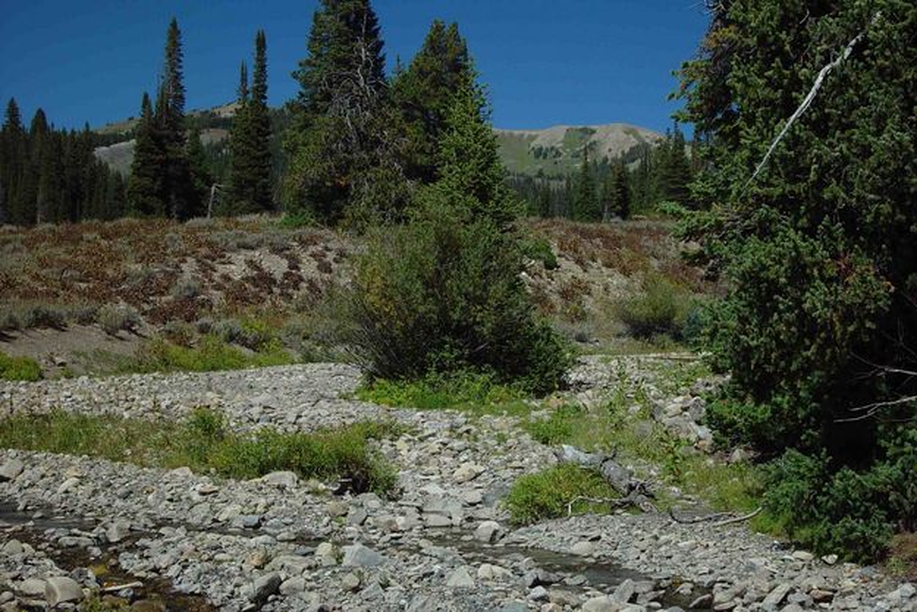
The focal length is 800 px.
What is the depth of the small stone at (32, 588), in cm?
728.9
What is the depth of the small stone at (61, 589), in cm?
712.5
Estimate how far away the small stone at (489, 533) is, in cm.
957.0
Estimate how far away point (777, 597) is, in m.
7.07
